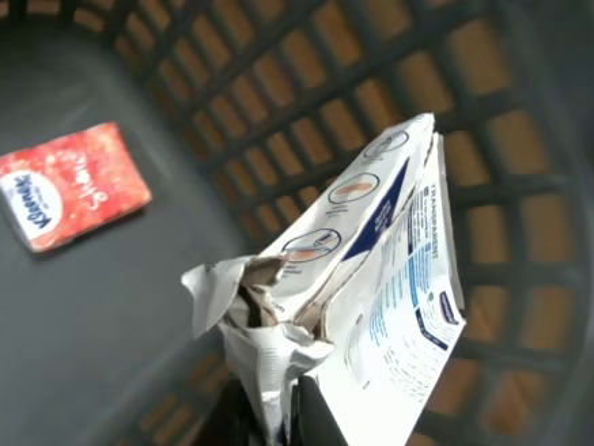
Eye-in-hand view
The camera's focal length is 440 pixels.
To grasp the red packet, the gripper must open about 7.2 centimetres.
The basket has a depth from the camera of 22.4 centimetres.
